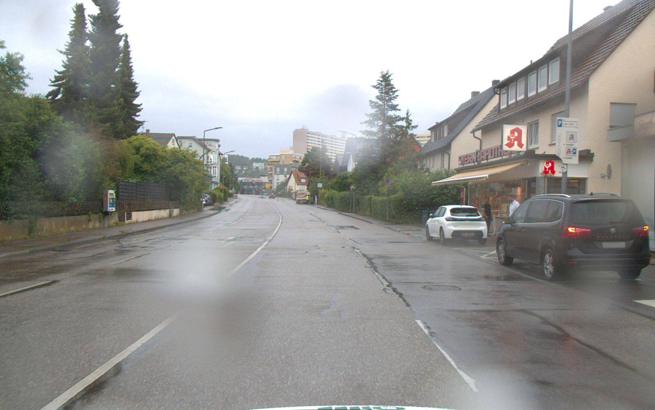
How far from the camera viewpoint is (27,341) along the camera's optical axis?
598cm

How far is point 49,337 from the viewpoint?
20.3 feet

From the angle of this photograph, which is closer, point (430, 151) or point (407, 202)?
point (407, 202)

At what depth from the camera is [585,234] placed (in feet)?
35.2

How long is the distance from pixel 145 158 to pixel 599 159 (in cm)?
3445

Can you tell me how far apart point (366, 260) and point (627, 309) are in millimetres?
7607

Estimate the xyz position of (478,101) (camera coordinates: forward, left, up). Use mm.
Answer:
(46323, -12257, 8000)

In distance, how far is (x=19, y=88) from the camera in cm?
2077

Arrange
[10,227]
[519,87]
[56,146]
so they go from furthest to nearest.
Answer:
[519,87] → [56,146] → [10,227]

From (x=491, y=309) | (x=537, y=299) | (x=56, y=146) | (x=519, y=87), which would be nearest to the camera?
(x=491, y=309)

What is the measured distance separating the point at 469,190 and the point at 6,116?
23.3 metres

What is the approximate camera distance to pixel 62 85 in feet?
169

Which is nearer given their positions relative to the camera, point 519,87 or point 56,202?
point 56,202

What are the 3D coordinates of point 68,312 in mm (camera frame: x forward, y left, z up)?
(7564, 3630, -1441)

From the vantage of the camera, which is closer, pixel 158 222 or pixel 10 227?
pixel 10 227

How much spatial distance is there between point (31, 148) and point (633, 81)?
2382cm

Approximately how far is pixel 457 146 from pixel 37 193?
30606mm

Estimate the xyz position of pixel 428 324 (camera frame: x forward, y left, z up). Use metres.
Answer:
(7.09, -1.23, -1.50)

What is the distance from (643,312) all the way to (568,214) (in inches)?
124

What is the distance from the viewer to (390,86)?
5820 cm

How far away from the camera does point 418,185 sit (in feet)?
125

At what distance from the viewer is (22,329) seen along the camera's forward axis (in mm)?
6488

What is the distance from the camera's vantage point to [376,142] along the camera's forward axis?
196 ft
